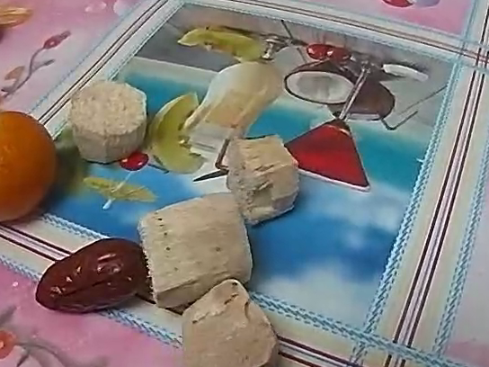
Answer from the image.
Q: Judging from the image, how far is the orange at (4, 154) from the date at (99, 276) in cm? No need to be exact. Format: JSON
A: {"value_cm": 5}
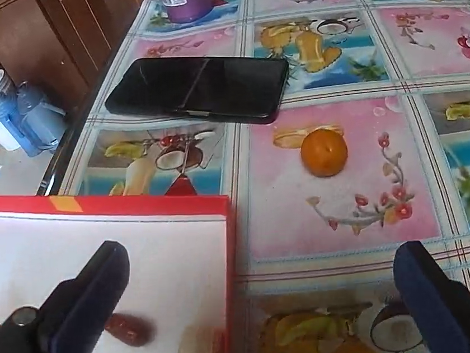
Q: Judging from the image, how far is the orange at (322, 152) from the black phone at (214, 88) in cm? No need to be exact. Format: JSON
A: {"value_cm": 12}
